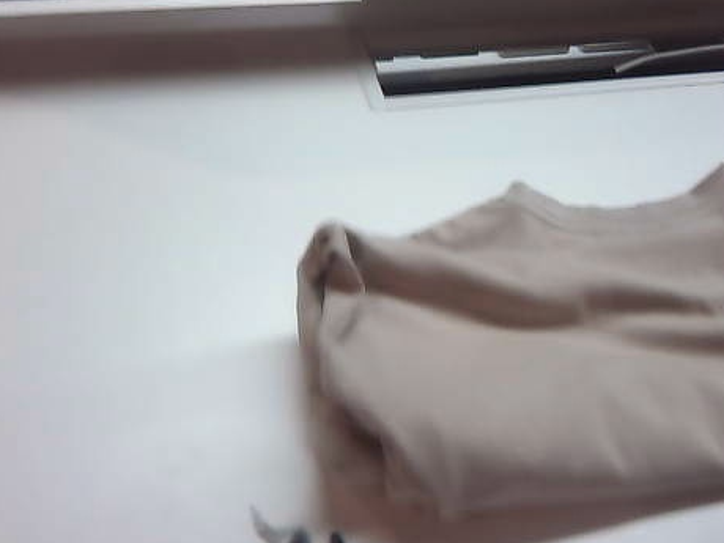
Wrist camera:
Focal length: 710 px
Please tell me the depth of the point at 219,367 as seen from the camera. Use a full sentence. From the viewpoint of this photo, the point at 219,367 is 0.405 m away.
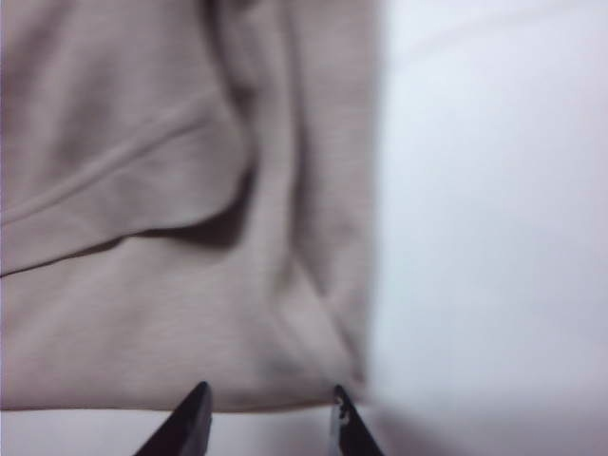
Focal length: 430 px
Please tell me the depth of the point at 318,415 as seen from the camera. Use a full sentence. From the viewpoint of this photo, the point at 318,415 is 0.122 m away.
